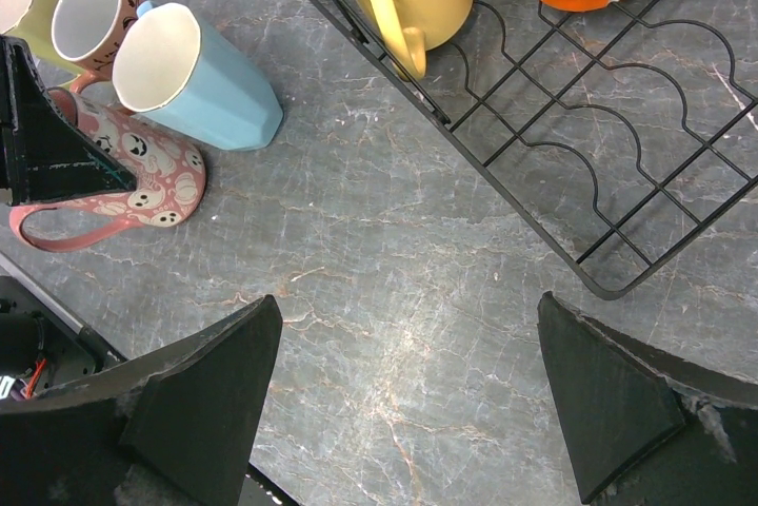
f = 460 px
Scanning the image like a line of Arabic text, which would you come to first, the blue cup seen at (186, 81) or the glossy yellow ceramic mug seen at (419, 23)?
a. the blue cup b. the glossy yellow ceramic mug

b

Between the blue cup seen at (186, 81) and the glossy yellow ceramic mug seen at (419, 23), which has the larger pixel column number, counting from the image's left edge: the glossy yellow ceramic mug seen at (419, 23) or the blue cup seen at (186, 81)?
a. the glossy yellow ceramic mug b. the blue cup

a

